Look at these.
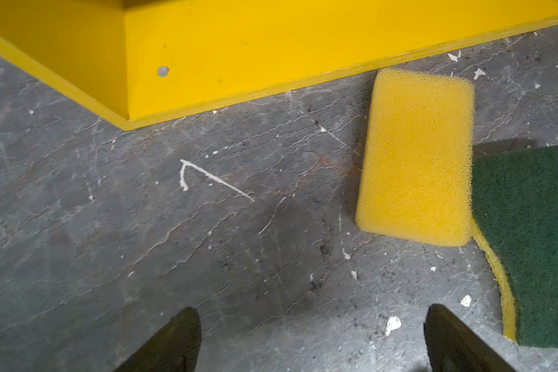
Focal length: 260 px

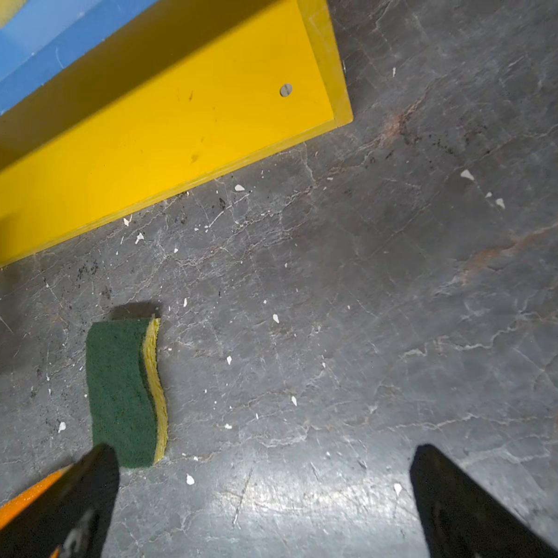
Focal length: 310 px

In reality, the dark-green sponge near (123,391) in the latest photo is 6.8 cm wide.
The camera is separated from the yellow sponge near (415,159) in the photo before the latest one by 17.3 cm.
